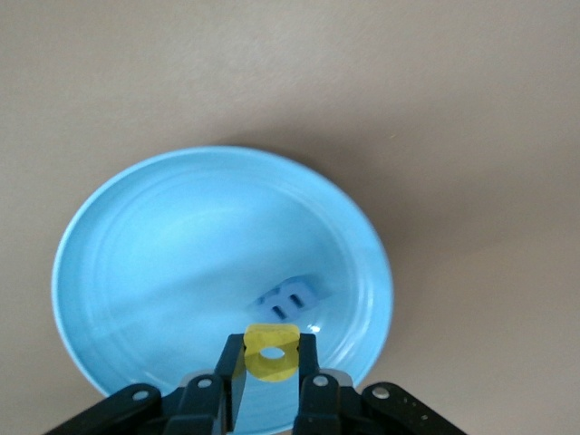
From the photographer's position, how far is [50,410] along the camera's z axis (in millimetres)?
249

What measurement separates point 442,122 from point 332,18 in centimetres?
8.6

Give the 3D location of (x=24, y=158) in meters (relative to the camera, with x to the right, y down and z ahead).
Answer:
(-0.151, -0.036, 0.196)

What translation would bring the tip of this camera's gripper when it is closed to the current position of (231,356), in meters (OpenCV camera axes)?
(-0.014, -0.008, -0.025)

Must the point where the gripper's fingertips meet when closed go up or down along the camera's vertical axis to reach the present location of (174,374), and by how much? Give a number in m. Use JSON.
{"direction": "down", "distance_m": 0.041}

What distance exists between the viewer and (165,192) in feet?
0.65

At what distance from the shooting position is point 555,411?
27.9 centimetres

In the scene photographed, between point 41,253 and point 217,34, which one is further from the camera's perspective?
point 41,253

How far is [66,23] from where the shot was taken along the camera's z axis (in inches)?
6.97

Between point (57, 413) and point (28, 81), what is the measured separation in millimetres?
224

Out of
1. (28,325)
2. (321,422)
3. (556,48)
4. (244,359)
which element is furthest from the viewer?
(28,325)

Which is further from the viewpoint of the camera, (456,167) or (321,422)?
(456,167)

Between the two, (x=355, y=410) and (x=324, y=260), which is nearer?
(x=355, y=410)

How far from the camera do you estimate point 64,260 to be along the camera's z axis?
0.19m

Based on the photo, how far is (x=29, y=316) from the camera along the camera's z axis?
226mm

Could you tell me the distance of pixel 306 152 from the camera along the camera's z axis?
0.670 ft

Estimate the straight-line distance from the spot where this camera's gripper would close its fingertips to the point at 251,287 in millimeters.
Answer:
64

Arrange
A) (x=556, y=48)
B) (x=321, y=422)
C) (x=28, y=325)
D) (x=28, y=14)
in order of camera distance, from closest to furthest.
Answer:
(x=321, y=422)
(x=28, y=14)
(x=556, y=48)
(x=28, y=325)

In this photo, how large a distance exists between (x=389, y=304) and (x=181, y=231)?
0.13 m

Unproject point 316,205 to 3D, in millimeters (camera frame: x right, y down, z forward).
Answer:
(14, -9, 201)

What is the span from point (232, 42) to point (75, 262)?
149 millimetres

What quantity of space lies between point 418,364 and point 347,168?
6.19 inches

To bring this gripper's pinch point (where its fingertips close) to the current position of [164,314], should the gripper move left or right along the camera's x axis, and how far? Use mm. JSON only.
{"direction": "left", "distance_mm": 72}

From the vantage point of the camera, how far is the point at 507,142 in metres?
0.21

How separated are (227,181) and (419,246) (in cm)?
12.9

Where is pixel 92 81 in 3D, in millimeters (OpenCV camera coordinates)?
(-107, -75, 186)

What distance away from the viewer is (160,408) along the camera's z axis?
110mm
